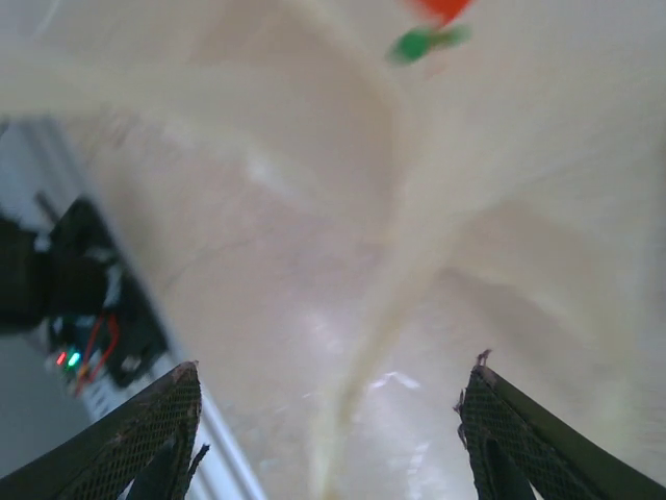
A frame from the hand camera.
> In terms of distance from the camera, does the spot at 218,124 exceed the spot at 528,466?
a. Yes
b. No
a. Yes
> What's the straight distance from the spot at 314,285 over to the spot at 506,42?
a. 210 mm
b. 377 mm
a. 210 mm
> Could you estimate how far the spot at 266,270 is from the camera?
a. 325 mm
b. 189 mm
a. 325 mm
> For the log: distance between the spot at 266,270 and the spot at 218,124?
a. 244 mm
b. 50 mm
c. 144 mm
d. 85 mm
c. 144 mm
